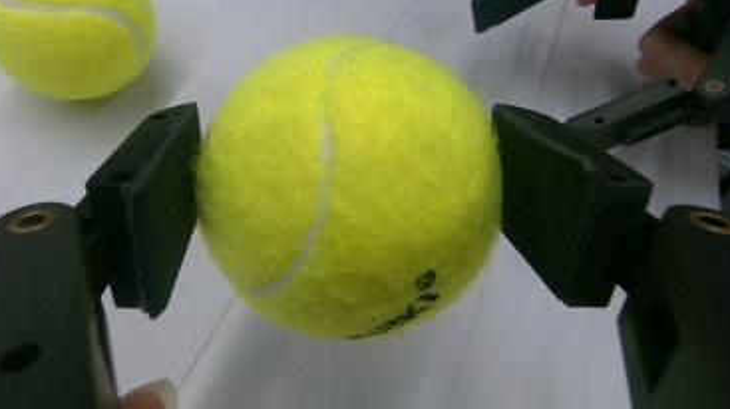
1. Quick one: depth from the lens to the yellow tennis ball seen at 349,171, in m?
Looks like 0.078 meters.
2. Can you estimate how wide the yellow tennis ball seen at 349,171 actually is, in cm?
About 6.6 centimeters.
